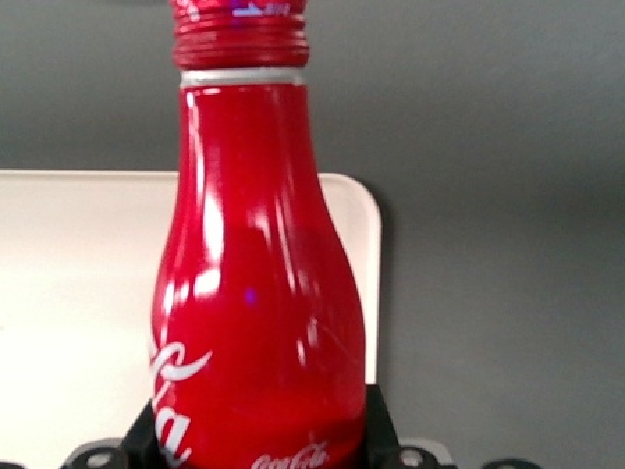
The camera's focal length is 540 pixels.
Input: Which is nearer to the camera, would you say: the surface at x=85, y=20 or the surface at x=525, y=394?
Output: The surface at x=525, y=394
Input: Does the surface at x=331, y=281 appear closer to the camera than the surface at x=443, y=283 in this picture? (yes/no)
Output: Yes
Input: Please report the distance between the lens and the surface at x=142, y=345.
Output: 402 mm
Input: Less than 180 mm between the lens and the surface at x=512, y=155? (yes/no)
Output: No
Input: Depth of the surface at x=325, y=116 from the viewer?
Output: 374 mm
